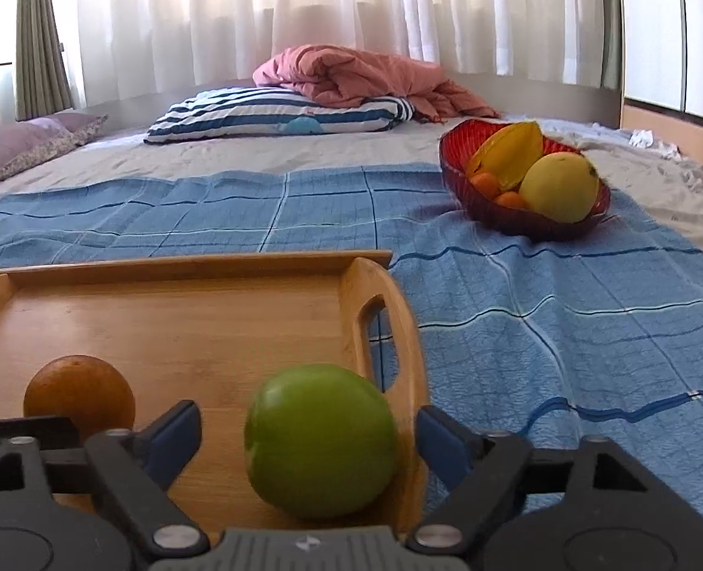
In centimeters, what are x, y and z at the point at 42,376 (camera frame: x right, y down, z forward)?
(-12.1, 3.6, 14.4)

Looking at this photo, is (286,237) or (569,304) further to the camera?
(286,237)

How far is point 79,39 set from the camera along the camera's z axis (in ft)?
4.453

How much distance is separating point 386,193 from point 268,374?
0.360m

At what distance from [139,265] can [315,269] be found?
0.145 metres

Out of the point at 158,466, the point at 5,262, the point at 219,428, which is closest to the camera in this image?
the point at 158,466

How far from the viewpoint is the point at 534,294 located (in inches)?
12.54

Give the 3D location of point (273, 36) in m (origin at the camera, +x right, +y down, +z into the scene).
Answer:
(-0.267, -0.915, 1.447)

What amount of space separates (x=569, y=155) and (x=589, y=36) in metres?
1.504

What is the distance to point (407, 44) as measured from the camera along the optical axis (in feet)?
4.854

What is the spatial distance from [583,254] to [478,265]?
0.134m

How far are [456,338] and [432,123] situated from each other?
3.644ft

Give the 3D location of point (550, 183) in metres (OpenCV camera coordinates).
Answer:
(0.207, -0.106, 0.425)

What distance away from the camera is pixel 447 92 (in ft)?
4.585

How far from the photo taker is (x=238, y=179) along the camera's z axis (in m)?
0.609

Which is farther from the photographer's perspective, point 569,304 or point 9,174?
point 9,174

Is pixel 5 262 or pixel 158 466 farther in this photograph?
pixel 5 262

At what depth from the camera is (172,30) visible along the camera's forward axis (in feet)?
4.623

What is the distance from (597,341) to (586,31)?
5.651 feet

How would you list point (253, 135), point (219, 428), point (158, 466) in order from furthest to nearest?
point (253, 135) > point (219, 428) > point (158, 466)

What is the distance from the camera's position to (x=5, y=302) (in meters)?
0.311

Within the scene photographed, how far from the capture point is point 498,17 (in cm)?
140.4

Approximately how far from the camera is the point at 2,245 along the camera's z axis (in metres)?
0.432
